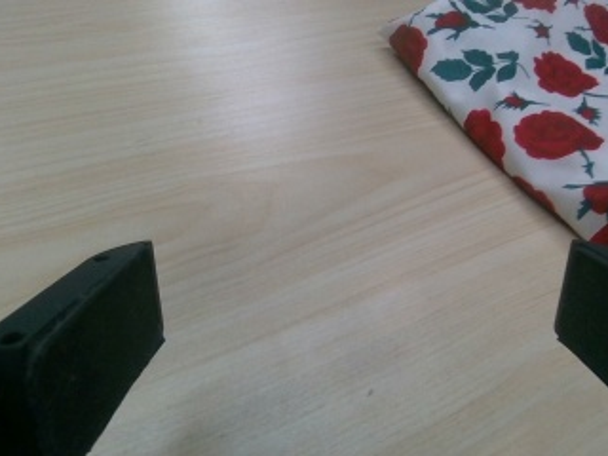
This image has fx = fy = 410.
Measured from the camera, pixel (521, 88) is 0.20 m away.
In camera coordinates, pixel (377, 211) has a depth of 0.17 m.
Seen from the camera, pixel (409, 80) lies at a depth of 0.24 m.
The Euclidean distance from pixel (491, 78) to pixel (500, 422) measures 0.16 m.
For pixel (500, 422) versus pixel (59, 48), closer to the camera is pixel (500, 422).
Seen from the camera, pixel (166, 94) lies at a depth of 0.21 m.
